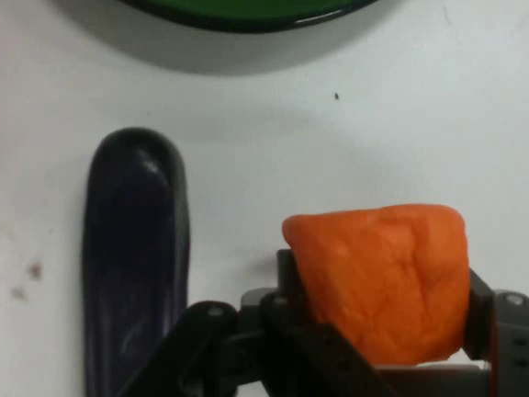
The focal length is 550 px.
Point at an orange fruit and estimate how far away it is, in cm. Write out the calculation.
Position in the image: (380, 278)
Endpoints: (307, 295), (468, 278)
Span in the image = √((468 - 307)² + (295 - 278)²) = 162 px
Physical span ≈ 4.3 cm
Distance from the camera = focal length × physical span / span in the image = 550 × 4.3 / 162 = 14.6 cm
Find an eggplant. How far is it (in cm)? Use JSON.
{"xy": [137, 251], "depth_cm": 20.8}
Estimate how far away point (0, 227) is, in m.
0.247
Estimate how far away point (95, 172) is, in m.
0.212
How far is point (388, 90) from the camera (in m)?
0.260
